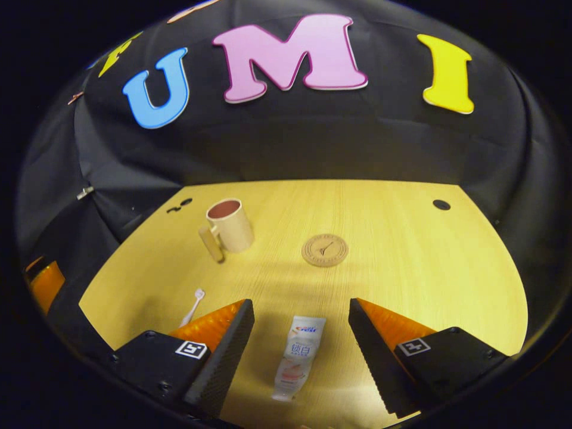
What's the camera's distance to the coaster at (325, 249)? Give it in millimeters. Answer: Around 367 mm
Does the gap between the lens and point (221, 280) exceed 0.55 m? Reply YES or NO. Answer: NO
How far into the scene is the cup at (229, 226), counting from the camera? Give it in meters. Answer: Around 0.358 m
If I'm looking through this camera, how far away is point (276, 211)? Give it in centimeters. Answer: Around 51.3 cm
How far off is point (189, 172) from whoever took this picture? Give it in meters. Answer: Around 0.674 m
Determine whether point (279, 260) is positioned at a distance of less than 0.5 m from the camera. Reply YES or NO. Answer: YES
